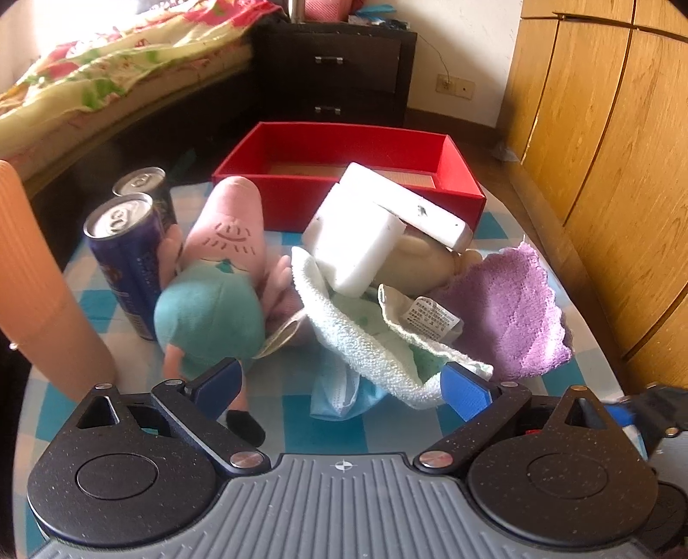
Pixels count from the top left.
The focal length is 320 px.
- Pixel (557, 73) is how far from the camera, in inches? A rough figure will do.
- The camera is 25 in from pixel (557, 73).
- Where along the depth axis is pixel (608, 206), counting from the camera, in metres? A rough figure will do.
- It's 0.50 m away.
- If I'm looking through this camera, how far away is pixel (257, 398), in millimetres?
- Pixel (257, 398) sits about 218 mm away.
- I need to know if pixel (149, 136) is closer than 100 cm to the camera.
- yes
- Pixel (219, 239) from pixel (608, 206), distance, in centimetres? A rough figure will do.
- It's about 73 cm.
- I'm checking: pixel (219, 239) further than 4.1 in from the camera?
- yes
